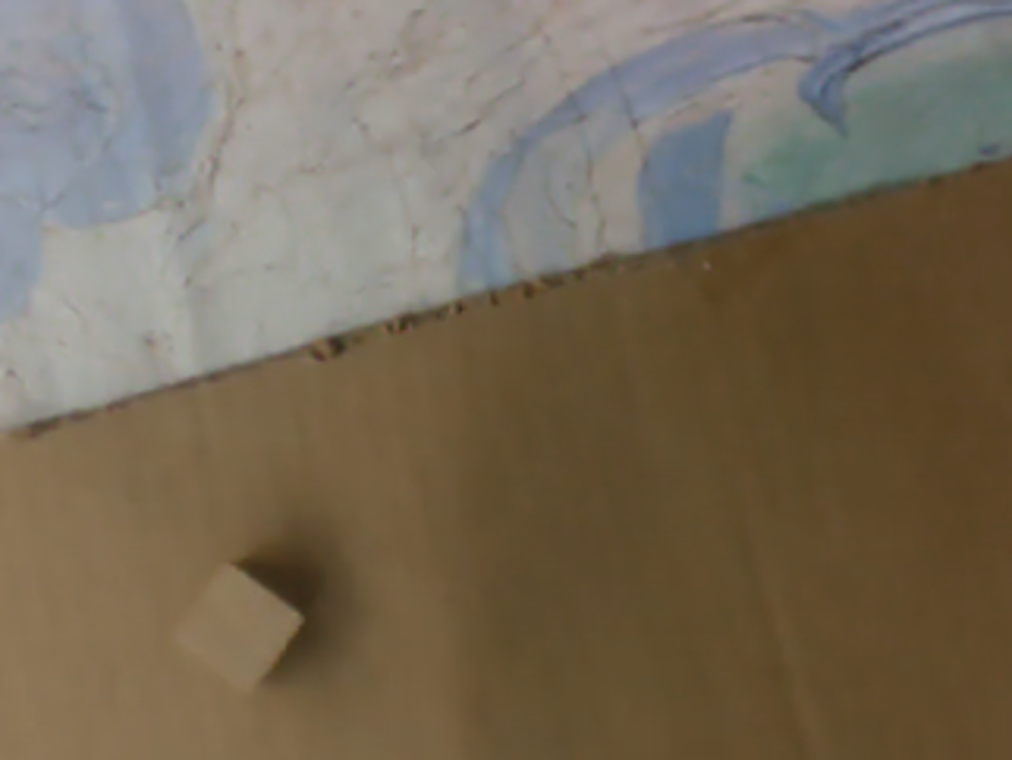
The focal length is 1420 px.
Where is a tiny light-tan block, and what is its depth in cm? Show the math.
Location: (243, 626)
Edges: (207, 668), (266, 590)
Apparent size = √((266 - 207)² + (668 - 590)²) = 98 px
Real size ≈ 2.0 cm
Depth = focal length × real size / apparent size = 1420 × 2.0 / 98 = 29.0 cm
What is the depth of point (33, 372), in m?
0.322
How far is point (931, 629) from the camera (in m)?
0.305
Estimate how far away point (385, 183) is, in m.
0.318
